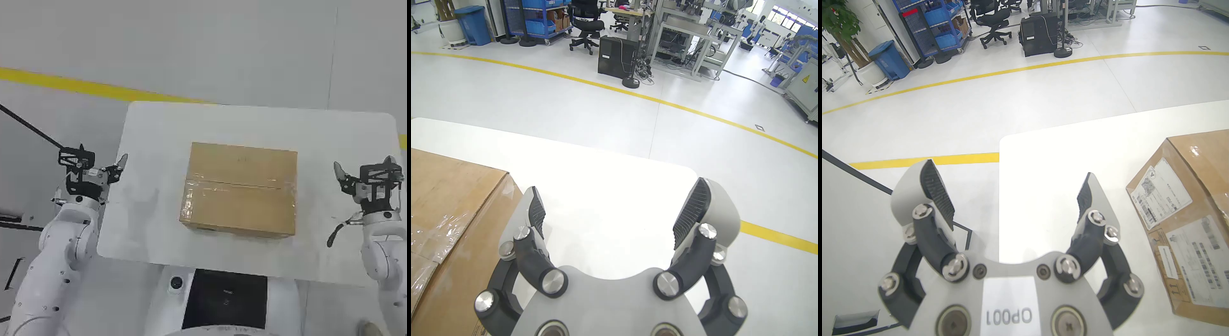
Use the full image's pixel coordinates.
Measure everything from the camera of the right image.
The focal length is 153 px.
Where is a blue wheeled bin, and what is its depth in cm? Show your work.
Pixel: (889, 61)
Edge pixels: (879, 68), (901, 55)
Size in pixels = √((901 - 879)² + (68 - 55)²) = 26 px
Actual size ≈ 41.5 cm
Distance from the camera = focal length × actual size / size in pixels = 153 × 41.5 / 26 = 244.2 cm
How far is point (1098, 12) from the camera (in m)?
2.658
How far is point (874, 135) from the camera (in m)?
1.745
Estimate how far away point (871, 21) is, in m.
1.977
